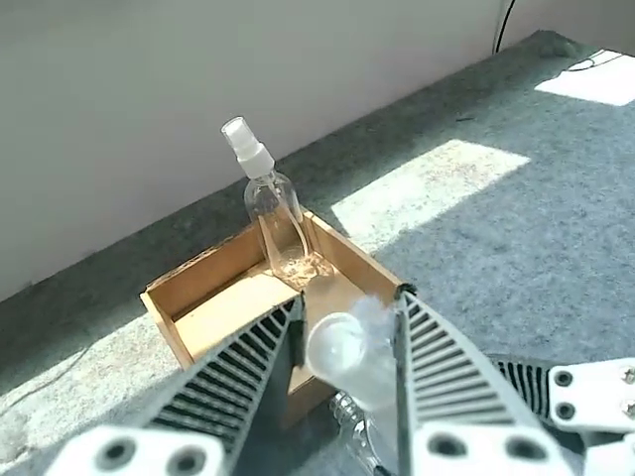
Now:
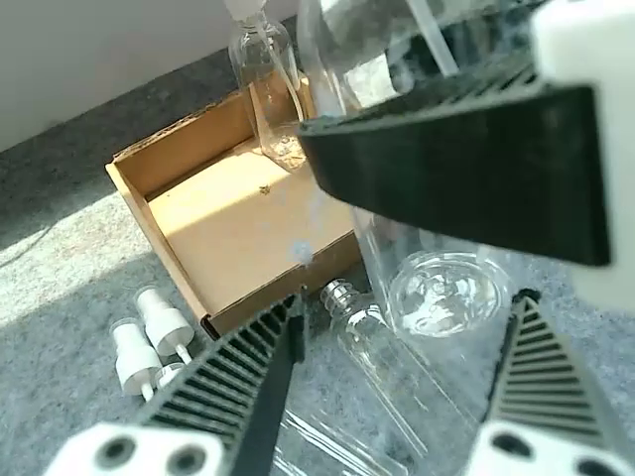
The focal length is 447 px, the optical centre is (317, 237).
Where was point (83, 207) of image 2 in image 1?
[117, 329]
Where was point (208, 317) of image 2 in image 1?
hidden
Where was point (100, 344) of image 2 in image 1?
hidden
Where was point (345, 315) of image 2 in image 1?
[352, 423]
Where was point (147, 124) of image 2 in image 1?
[173, 251]
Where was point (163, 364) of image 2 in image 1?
out of view
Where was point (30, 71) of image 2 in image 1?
[74, 212]
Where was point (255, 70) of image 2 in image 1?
[264, 208]
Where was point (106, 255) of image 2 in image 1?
[138, 373]
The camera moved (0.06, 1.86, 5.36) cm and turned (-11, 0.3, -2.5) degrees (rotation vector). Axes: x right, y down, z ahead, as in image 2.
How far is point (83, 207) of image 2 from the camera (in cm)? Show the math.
Match in image 1: (117, 329)
Lens distortion: small
Without the rotation = (117, 329) rotated by (11, -0.3, 2.5) degrees = (116, 233)
Disparity in x = 116 - 83 = 33 px
Pixels from centre = 116 - 317 = -201 px
Depth = (focal length · move right - pixels from centre · move ahead) / disparity = (447 · 0.06 - (-201) · 5.36) / 33 = (26.82 - (-1077.36)) / 33 = 1104.18 / 33 = 33.5 cm
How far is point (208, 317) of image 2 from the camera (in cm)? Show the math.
Match in image 1: hidden, so can't triangulate
Depth ≈ 22.7 cm
